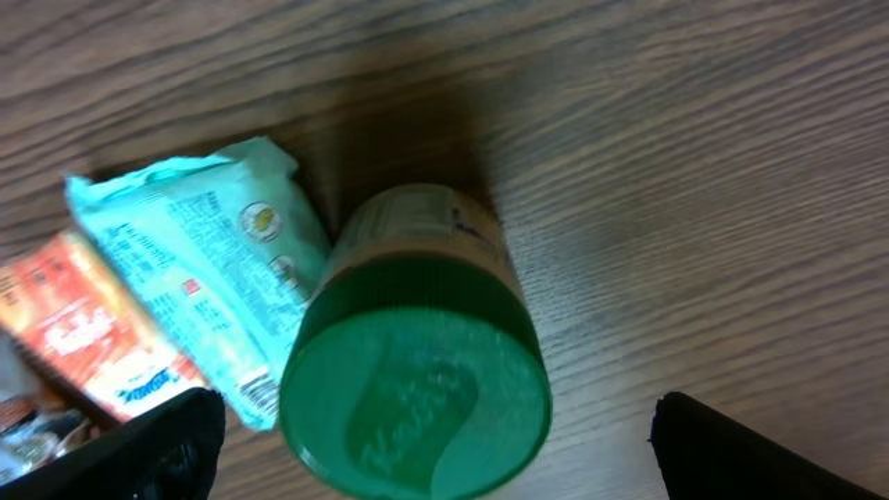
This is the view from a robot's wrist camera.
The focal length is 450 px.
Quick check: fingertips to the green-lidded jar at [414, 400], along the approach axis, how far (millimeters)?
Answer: 9mm
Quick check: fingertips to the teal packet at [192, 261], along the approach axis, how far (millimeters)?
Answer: 63mm
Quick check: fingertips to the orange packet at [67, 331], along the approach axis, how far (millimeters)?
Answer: 63mm
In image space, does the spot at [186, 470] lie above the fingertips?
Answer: no
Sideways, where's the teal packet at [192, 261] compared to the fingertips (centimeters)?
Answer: left by 8.4cm
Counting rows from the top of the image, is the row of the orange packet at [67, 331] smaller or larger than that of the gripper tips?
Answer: smaller
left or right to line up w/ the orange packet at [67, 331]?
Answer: left
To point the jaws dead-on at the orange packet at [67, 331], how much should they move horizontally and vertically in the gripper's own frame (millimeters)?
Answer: left by 137mm; down by 25mm
